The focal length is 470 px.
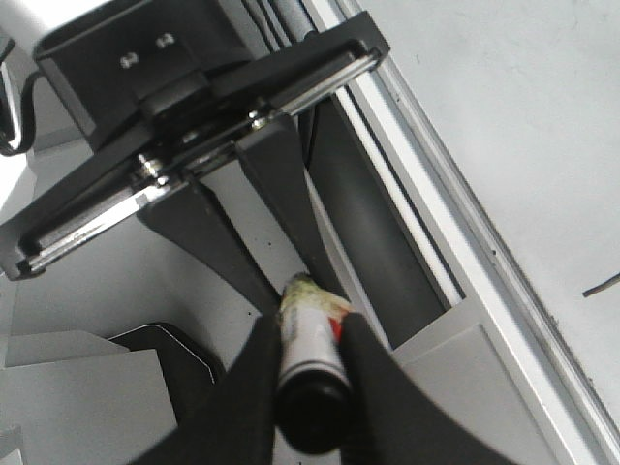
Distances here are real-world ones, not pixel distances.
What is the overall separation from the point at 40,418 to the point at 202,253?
49.9cm

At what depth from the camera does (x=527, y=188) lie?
0.24 m

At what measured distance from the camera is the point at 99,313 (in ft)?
3.56

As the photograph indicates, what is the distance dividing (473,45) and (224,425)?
23.2 cm

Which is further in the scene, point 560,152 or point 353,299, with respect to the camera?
point 353,299

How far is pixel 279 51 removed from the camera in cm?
16.1

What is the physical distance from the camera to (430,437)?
6.6cm

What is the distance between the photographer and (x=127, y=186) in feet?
0.51

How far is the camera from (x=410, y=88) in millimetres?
320

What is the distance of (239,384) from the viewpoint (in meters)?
0.08

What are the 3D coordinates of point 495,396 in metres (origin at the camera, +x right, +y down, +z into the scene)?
(0.141, 0.135, 0.372)

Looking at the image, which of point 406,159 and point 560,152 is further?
point 406,159

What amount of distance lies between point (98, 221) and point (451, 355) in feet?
1.16

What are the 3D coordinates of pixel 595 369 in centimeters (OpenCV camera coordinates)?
(14.3, 7.5, 24.3)

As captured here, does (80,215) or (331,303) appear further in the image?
(80,215)

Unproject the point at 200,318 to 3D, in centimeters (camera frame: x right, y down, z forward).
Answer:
(-26.3, 22.1, 109.7)

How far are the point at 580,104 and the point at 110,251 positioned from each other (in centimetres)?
113.9

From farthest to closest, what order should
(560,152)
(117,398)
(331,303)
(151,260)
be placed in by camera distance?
1. (151,260)
2. (117,398)
3. (560,152)
4. (331,303)

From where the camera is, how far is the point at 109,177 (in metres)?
0.15

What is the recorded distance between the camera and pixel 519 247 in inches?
10.47

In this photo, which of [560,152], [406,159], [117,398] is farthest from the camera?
[117,398]

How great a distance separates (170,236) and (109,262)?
1.09 meters

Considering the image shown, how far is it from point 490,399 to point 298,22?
0.40 m
